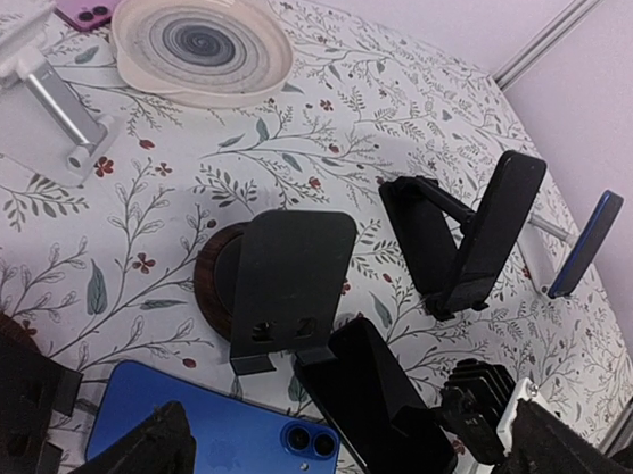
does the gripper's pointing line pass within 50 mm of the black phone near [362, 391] Nope
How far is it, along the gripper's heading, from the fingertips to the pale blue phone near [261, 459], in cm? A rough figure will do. 6 cm
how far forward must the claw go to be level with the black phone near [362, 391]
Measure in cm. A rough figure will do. 12 cm
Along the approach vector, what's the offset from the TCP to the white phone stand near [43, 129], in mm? 163 mm
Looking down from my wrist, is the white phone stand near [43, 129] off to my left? Yep
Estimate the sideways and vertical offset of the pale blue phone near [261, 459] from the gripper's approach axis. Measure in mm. 52 mm to the left, 117 mm down
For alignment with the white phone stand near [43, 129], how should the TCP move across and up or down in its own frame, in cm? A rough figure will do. 22 cm to the left, 6 cm up
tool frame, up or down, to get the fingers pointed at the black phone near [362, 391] Down
